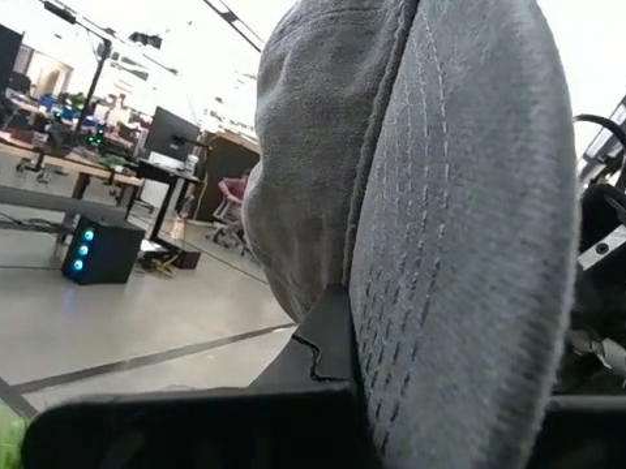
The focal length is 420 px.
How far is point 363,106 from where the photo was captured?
11.1cm

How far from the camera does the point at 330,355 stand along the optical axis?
0.069 m

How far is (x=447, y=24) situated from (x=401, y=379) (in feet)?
0.209

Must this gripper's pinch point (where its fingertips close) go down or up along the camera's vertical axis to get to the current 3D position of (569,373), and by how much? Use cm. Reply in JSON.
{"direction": "down", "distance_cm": 6.4}

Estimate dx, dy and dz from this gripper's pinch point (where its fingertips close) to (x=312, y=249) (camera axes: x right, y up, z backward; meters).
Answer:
(-0.016, 0.016, -0.017)

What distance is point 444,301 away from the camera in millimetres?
61

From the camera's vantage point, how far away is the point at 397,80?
0.331ft

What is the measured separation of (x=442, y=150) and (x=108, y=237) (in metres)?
3.991

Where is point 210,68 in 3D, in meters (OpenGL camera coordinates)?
(-1.122, 1.833, -4.724)

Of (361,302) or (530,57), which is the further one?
(361,302)

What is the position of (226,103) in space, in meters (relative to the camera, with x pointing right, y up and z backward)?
(-0.970, 1.476, -4.825)

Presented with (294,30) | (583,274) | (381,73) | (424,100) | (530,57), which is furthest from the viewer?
(583,274)

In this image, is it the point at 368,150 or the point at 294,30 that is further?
the point at 294,30

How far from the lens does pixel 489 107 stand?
0.060m

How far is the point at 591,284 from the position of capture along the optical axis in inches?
8.45

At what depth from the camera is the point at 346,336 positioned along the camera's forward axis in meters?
0.077

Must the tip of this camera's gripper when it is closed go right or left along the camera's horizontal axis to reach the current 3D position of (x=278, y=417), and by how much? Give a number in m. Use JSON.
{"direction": "left", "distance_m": 0.019}

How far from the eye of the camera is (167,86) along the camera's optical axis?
469.4cm

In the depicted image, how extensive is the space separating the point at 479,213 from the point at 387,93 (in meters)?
0.057

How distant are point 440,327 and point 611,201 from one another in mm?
215

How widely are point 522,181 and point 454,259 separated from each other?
0.049 feet

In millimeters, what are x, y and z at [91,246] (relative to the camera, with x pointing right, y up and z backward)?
(-1825, -104, -3581)

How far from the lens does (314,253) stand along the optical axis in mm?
125

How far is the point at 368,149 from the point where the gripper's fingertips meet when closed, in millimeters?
42

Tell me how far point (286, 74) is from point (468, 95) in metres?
0.076

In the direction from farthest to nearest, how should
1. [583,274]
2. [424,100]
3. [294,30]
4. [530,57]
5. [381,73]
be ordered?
[583,274]
[294,30]
[381,73]
[424,100]
[530,57]

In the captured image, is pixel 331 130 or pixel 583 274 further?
pixel 583 274
